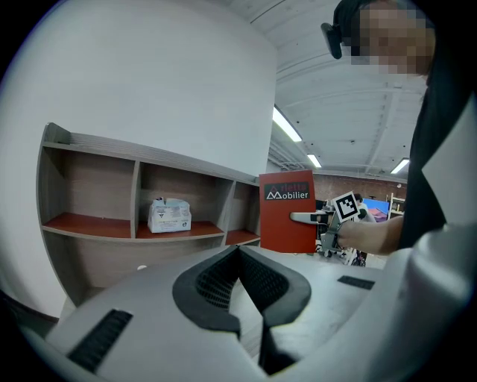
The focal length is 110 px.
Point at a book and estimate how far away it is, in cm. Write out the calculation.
Position in the image: (287, 217)
Edges: (259, 211), (314, 211)
Size in the image = 314 - 259 = 55 px
True size ≈ 16.1 cm
Depth = focal length · true size / size in the image = 110 · 16.1 / 55 = 32.2 cm
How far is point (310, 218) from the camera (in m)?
0.274
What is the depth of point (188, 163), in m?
0.411
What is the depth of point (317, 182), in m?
4.544
